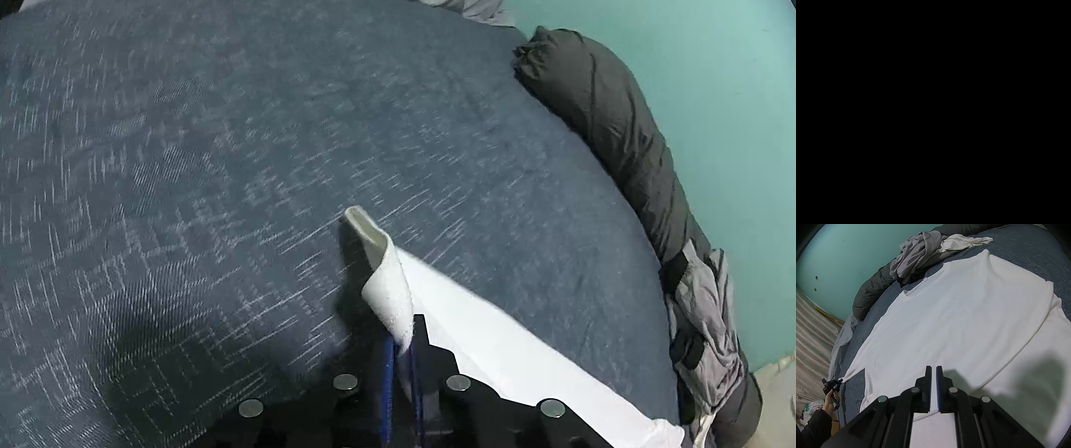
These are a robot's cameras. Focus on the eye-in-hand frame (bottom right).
- closer one (point (x=851, y=346), the white T-shirt near (x=959, y=318)): white T-shirt near (x=959, y=318)
- depth at point (x=909, y=287) (cm): 41.2
- direct distance the white T-shirt near (x=959, y=318)–point (x=901, y=328) (cm): 15.4
- camera range to point (x=884, y=375) (cm): 21.7
